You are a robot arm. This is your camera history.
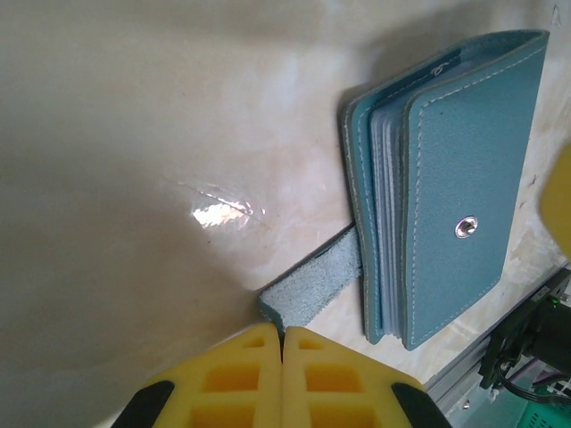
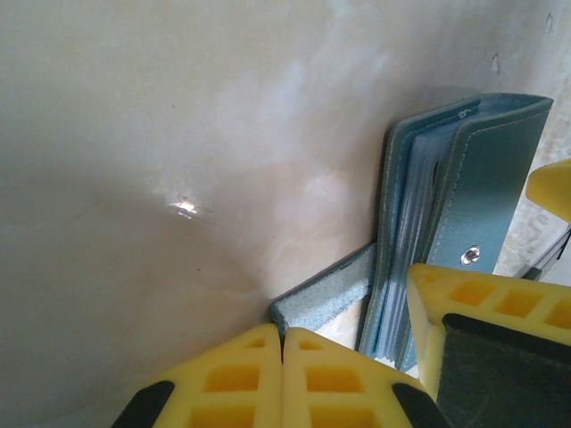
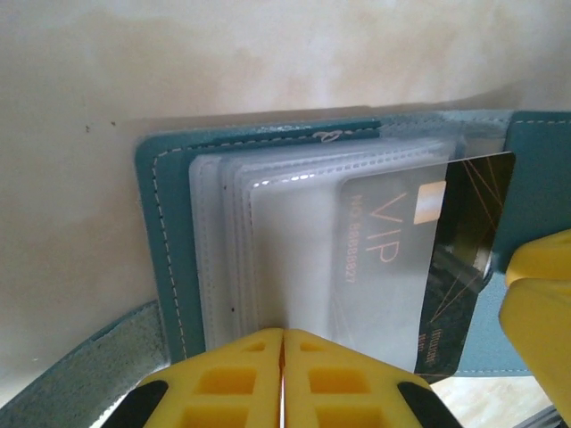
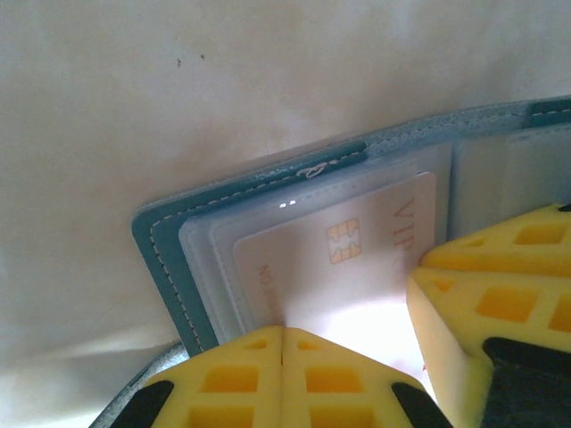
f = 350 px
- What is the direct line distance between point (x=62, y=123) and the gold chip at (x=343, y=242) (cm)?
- They're about 6.7 cm apart.
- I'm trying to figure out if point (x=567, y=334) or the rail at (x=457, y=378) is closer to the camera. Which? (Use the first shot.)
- Going with the rail at (x=457, y=378).
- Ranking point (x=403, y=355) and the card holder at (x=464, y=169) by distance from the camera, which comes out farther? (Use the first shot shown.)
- Point (x=403, y=355) is further.
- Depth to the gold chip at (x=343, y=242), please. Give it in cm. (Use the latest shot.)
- The depth is 9.1 cm.
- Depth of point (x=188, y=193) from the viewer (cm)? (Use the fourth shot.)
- It's roughly 7.9 cm from the lens.
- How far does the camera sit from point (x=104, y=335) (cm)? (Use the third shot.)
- Looks like 8.4 cm.
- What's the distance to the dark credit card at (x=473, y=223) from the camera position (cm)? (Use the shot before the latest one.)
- 10.0 cm.
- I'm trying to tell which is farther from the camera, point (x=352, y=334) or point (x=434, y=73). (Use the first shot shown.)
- Point (x=352, y=334), it's more distant.
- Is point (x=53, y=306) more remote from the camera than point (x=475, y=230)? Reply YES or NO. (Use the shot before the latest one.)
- NO
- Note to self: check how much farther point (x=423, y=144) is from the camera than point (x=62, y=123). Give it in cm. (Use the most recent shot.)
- by 2.5 cm
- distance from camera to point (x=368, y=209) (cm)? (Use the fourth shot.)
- Maybe 9.0 cm.
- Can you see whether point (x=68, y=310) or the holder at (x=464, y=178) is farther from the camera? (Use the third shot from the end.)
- The holder at (x=464, y=178) is the farther one.
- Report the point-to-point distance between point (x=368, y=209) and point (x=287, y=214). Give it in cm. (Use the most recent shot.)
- Looks like 2.2 cm.
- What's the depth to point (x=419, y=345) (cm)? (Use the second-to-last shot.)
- 11.4 cm or so.
